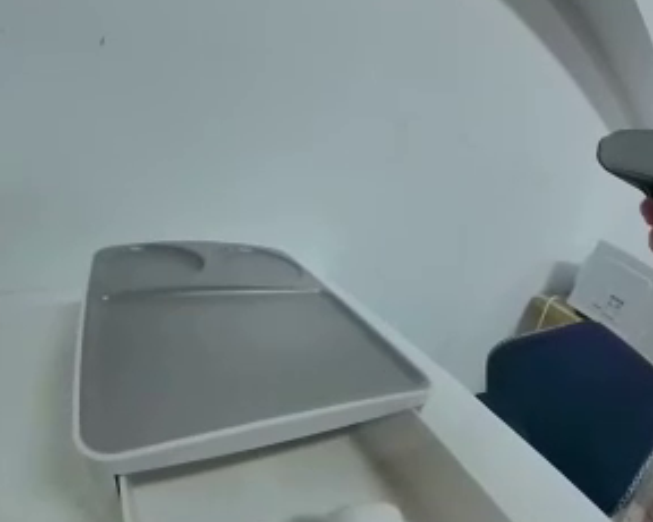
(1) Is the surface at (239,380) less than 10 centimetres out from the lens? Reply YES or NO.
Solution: NO
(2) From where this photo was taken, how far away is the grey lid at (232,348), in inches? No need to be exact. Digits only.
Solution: 8
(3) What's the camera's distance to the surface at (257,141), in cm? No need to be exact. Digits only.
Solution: 46
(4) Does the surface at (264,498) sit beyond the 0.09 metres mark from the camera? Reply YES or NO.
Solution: YES
